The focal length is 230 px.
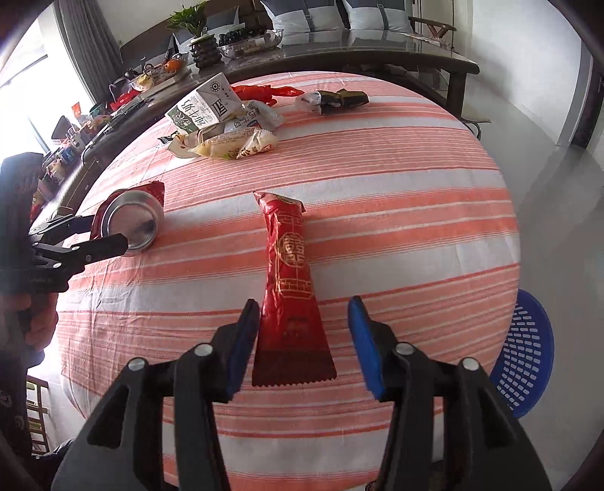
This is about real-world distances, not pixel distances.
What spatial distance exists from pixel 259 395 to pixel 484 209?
0.754 ft

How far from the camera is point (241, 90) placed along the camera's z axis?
0.767ft

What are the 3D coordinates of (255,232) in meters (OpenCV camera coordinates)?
(-0.036, -0.014, 0.181)

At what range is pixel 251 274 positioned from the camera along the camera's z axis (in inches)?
6.37

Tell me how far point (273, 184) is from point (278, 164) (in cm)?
2.9

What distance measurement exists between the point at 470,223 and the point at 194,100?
0.943 ft

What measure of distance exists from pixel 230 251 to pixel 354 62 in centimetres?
56.4

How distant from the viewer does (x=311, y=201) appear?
190mm

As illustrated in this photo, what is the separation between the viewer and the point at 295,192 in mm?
198

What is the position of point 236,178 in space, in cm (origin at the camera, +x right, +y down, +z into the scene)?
(-6.6, -7.4, 22.3)

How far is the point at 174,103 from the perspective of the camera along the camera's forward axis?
17.74 inches

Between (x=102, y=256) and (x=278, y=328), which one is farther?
(x=102, y=256)

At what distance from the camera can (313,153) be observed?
22.6cm

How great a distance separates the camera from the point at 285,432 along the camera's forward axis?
103 millimetres

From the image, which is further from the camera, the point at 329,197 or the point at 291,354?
the point at 329,197

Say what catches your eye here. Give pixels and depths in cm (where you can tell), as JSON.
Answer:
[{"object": "long red wrapper", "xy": [288, 279], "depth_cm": 11.8}, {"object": "blue perforated basket", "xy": [524, 358]}]

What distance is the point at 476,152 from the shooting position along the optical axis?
199mm

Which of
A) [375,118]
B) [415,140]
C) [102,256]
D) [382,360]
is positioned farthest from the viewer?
[375,118]
